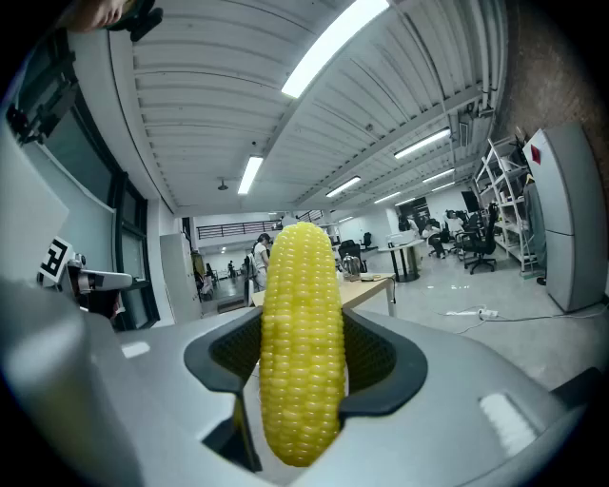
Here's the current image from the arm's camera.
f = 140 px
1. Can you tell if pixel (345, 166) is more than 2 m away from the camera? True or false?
True.
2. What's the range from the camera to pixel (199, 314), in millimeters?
2227 mm.
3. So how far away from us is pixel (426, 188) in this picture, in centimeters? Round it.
394 cm.
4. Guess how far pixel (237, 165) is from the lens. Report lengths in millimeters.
2294 mm.
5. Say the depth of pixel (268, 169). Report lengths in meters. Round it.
2.73 m.
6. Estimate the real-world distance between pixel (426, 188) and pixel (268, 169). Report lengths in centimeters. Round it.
508 cm.
